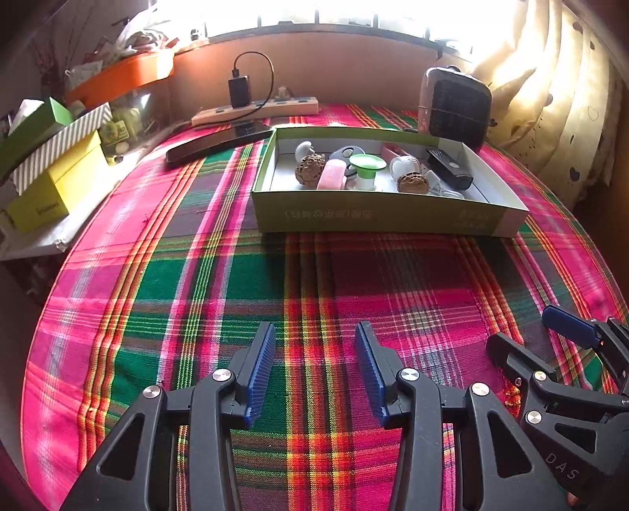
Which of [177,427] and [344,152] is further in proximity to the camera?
[344,152]

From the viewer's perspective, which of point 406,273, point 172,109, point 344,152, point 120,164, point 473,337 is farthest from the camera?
point 172,109

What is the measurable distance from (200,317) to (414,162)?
0.227 meters

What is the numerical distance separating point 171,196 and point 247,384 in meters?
0.233

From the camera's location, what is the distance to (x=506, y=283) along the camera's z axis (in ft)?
0.482

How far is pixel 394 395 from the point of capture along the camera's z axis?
68mm

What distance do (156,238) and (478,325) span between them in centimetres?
25.9

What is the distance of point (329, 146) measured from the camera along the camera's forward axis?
25.9 cm

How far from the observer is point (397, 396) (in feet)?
0.224

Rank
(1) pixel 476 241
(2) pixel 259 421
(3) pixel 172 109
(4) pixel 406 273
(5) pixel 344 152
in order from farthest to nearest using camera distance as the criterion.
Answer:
(3) pixel 172 109 → (5) pixel 344 152 → (1) pixel 476 241 → (4) pixel 406 273 → (2) pixel 259 421

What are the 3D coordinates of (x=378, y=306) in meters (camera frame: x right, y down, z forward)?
(0.038, 0.023, 0.139)

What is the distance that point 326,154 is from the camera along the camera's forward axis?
0.263 meters

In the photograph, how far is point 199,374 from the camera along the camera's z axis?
0.364 feet

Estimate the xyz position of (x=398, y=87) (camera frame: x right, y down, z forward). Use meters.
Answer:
(0.213, -0.452, 0.460)

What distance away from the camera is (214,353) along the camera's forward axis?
119 millimetres

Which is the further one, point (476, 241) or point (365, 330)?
point (476, 241)

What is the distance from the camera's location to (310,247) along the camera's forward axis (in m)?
0.169

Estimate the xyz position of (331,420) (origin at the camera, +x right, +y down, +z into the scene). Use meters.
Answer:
(0.008, 0.072, 0.098)

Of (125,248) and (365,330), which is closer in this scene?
(365,330)

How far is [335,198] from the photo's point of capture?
0.152 m

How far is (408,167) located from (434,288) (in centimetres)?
12.6

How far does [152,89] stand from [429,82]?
0.567m

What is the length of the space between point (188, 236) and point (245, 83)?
37.4 centimetres
